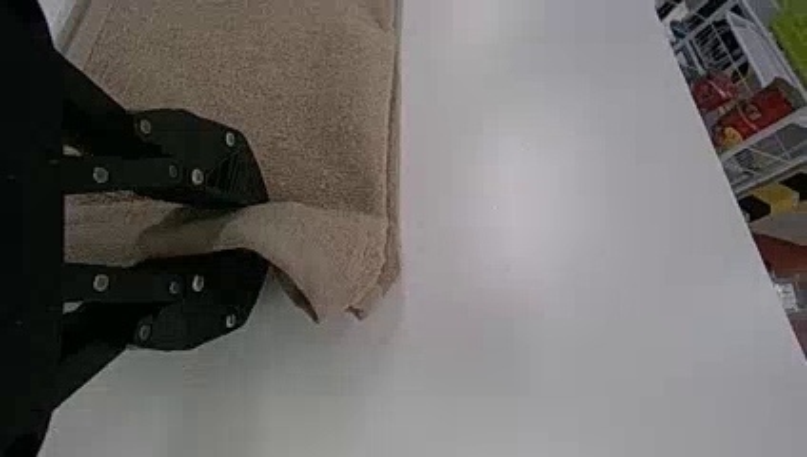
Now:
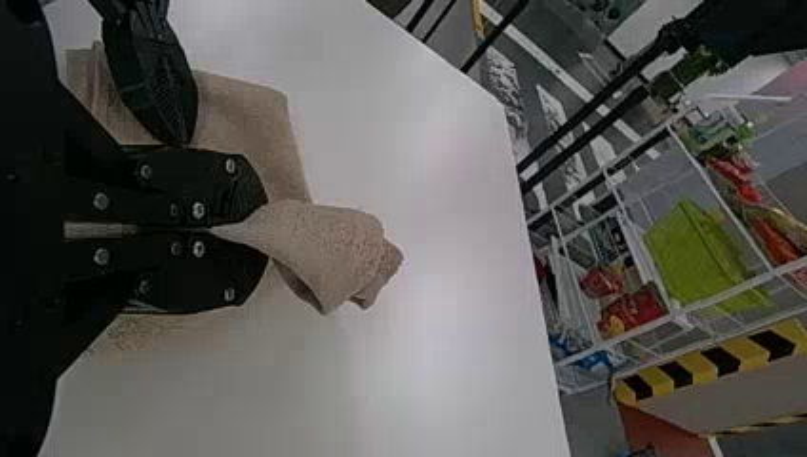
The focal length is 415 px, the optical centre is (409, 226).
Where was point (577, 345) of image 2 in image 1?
hidden
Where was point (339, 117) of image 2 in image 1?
out of view
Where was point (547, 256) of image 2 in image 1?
hidden
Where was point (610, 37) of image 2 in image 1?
out of view
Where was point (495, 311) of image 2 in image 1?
[633, 72]
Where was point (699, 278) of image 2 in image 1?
out of view
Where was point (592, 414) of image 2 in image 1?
hidden
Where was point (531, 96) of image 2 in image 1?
out of view
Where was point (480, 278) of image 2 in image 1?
[610, 42]
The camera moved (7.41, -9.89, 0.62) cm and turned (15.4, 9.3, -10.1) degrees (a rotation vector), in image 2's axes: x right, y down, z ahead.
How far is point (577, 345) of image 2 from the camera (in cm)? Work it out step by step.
Match in image 1: hidden, so can't triangulate
Depth ≈ 156.4 cm
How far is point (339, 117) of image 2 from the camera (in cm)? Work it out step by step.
Match in image 1: out of view, so can't triangulate
Depth ≈ 50.6 cm
